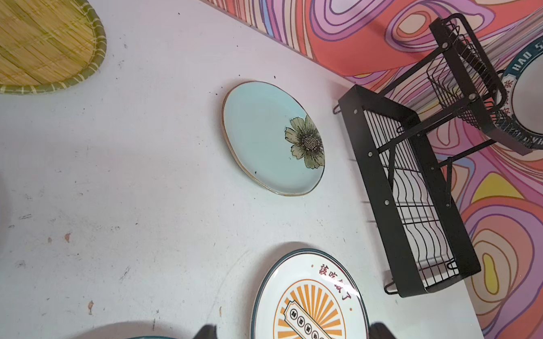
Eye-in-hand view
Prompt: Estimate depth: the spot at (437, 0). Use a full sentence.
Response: Measured from the camera, the spot at (437, 0) is 24.1 inches away.

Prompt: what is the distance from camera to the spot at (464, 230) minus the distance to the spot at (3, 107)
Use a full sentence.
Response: Along the viewing axis, the spot at (464, 230) lies beyond the spot at (3, 107) by 12.0 inches.

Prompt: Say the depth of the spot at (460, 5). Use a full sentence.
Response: In this image, the depth of the spot at (460, 5) is roughly 24.6 inches.

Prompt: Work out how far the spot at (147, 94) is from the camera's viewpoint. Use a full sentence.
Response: The camera sees the spot at (147, 94) at a depth of 14.7 inches.

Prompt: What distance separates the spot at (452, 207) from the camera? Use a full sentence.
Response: The spot at (452, 207) has a depth from the camera of 24.2 inches.

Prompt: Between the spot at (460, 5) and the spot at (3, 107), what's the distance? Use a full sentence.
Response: The Euclidean distance from the spot at (460, 5) to the spot at (3, 107) measures 32.9 inches.

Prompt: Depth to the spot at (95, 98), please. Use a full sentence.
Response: The picture puts the spot at (95, 98) at a depth of 13.1 inches.

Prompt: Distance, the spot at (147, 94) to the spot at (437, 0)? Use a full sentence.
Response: The estimated distance from the spot at (437, 0) to the spot at (147, 94) is 25.5 inches.

